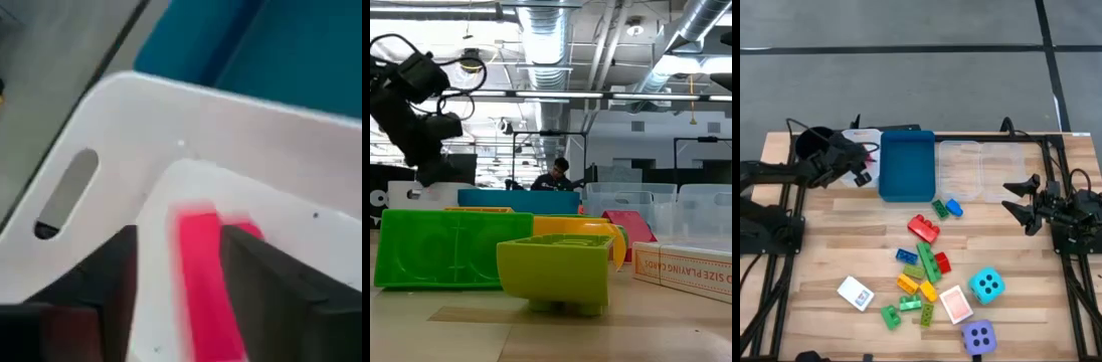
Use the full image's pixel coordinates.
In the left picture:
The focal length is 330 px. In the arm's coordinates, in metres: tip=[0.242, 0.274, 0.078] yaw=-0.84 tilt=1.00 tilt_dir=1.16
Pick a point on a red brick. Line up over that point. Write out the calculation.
Red brick: at (207, 287)
Going straight down, the gripper lands at: (256, 284)
Gap right in the picture ≈ -0.007 m
Gap up in the picture ≈ -0.008 m
Picture right, in the arm's axes = (cos(yaw), sin(yaw)) = (cos(-0.84), sin(-0.84)) = (0.667, -0.745)
Picture up, in the arm's axes = (-sin(yaw), cos(yaw)) = (0.745, 0.667)
Move = gap right × picture right + gap up × picture up = -0.007 × (0.667, -0.745) + (-0.008) × (0.745, 0.667) = (-0.011, 0.000) m
New position = tip + move = (0.242, 0.274) + (-0.011, 0.000) = (0.231, 0.274) m
Length of the move = √((-0.011)² + 0.000²) = 0.011 m
Already lined up (within 0.02 m)? 0.011 < 0.02, so yes
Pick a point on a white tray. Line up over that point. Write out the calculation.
White tray: at (133, 132)
Going straight down, the gripper lands at: (256, 284)
Gap right in the picture ≈ -0.037 m
Gap up in the picture ≈ 0.075 m
Picture right, in the arm's axes = (cos(yaw), sin(yaw)) = (cos(-0.84), sin(-0.84)) = (0.667, -0.745)
Picture up, in the arm's axes = (-sin(yaw), cos(yaw)) = (0.745, 0.667)
Move = gap right × picture right + gap up × picture up = -0.037 × (0.667, -0.745) + 0.075 × (0.745, 0.667) = (0.031, 0.078) m
New position = tip + move = (0.242, 0.274) + (0.031, 0.078) = (0.273, 0.352) m
Length of the move = √(0.031² + 0.078²) = 0.084 m
Already lined up (within 0.02 m)? 0.084 ≥ 0.02, so no
